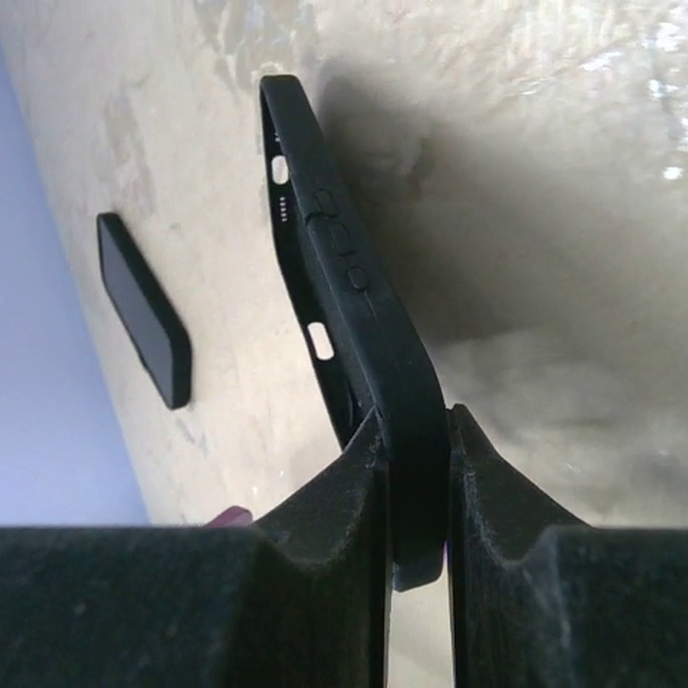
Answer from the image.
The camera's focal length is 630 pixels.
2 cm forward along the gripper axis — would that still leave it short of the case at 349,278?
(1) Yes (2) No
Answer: (2) No
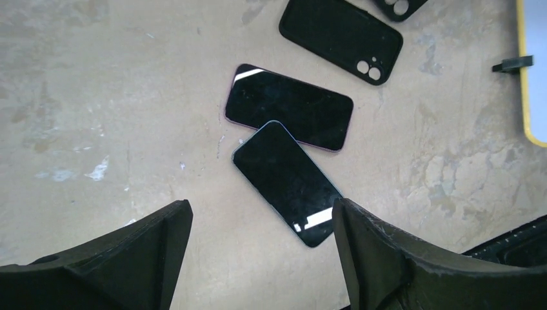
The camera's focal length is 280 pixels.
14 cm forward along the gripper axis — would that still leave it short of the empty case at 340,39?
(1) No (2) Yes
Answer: (2) Yes
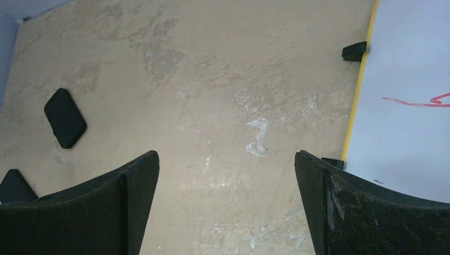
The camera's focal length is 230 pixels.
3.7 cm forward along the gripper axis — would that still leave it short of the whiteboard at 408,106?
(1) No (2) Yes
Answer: (2) Yes
